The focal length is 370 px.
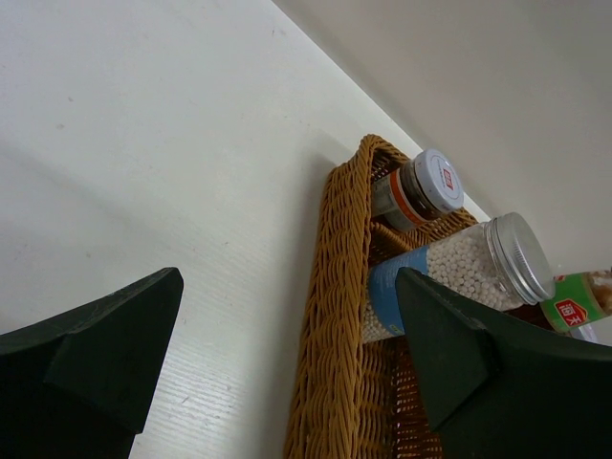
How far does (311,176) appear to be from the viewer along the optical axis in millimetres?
381

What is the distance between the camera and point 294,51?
1.539ft

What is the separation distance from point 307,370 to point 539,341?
0.205 m

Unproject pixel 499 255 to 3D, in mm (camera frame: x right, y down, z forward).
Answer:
(119, 12, 219)

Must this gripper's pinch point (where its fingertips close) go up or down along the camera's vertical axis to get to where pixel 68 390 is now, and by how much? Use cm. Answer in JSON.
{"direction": "down", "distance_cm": 1.7}

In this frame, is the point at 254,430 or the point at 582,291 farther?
the point at 582,291

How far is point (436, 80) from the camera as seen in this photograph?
1.859ft

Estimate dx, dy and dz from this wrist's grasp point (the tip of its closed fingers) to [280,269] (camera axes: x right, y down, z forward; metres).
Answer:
(-0.010, 0.011, 0.153)

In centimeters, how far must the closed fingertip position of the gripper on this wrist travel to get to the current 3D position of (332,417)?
11.2

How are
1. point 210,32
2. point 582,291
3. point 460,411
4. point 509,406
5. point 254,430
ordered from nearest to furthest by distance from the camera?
point 509,406 → point 460,411 → point 254,430 → point 582,291 → point 210,32

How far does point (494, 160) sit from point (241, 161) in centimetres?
51.6

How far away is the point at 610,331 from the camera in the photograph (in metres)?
0.769

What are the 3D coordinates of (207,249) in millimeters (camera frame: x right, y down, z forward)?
(-65, 10, 265)

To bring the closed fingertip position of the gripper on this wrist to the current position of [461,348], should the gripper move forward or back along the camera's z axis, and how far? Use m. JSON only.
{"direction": "back", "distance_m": 0.061}

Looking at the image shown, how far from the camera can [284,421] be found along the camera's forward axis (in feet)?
0.813

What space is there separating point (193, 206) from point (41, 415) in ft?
0.691

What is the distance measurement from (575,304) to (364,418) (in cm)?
17.2

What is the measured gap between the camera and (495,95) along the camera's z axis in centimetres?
56.5

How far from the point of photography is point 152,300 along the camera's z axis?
0.122 m

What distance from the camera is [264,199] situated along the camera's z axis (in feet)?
1.062

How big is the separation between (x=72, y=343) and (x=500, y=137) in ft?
2.244

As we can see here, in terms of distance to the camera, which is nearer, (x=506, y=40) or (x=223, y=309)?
(x=223, y=309)

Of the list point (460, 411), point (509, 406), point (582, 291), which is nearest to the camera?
point (509, 406)

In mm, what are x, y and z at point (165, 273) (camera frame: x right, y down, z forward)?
(-49, 14, 137)

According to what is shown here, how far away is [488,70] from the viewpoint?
0.540 meters

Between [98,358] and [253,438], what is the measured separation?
171 mm

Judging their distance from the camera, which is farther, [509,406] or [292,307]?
[292,307]
